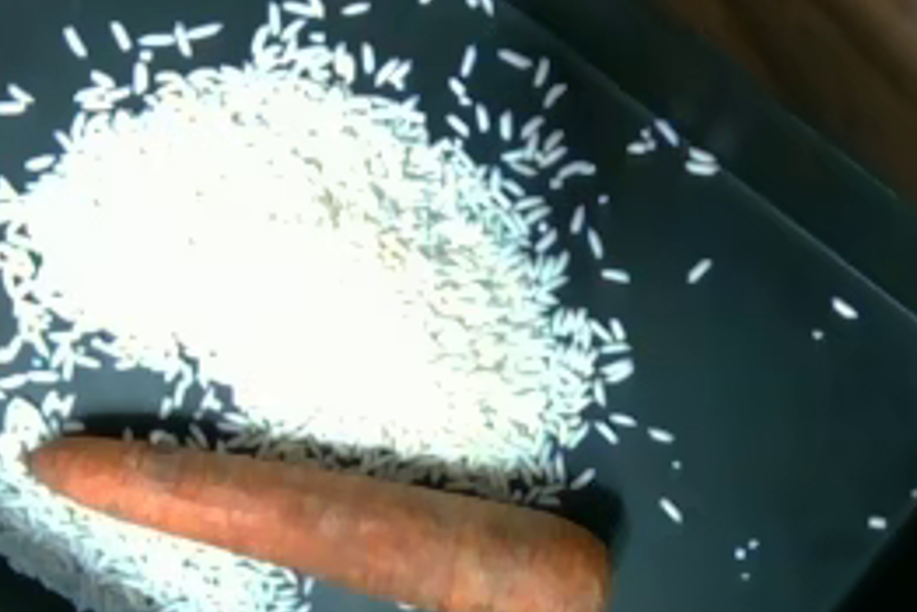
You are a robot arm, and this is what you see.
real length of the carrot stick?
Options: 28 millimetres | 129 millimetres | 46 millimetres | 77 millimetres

129 millimetres

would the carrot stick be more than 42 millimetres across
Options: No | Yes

No

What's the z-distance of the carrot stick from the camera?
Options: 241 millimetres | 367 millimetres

241 millimetres

